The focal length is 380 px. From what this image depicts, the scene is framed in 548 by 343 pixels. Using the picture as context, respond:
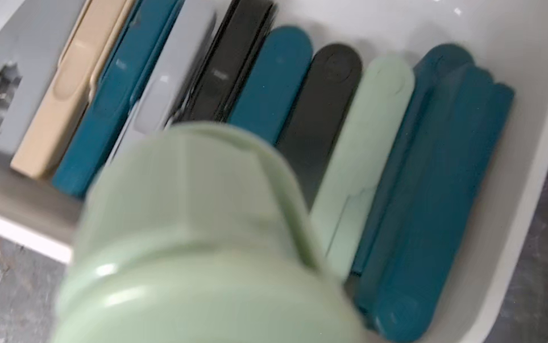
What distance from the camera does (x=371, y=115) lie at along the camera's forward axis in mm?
251

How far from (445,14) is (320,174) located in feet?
0.44

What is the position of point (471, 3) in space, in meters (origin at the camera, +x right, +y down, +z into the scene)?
(0.116, -0.093, 0.282)

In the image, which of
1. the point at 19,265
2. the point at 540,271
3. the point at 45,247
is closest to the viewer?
the point at 45,247

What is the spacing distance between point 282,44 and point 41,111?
15.0cm

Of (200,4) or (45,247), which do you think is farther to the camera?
(200,4)

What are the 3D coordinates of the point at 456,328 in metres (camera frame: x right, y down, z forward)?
(0.087, 0.073, 0.202)

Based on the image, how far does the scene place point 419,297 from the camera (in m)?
0.21

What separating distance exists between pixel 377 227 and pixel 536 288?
124 millimetres

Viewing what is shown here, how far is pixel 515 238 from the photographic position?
0.680ft

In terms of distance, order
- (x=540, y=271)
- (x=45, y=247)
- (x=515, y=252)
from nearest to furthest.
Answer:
(x=45, y=247), (x=515, y=252), (x=540, y=271)

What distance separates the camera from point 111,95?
22.3 centimetres

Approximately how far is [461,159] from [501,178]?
21 millimetres

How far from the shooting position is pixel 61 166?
20.8 centimetres

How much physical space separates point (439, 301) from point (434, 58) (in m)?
0.14

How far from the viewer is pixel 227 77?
235mm

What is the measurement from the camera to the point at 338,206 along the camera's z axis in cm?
23.9

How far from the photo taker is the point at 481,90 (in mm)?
235

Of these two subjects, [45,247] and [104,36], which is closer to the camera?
[45,247]

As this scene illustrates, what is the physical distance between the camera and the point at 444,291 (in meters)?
0.23

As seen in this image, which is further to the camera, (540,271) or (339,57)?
(540,271)

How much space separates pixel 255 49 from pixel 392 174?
0.11 m

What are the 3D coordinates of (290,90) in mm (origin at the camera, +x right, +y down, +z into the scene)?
(7, -44, 245)
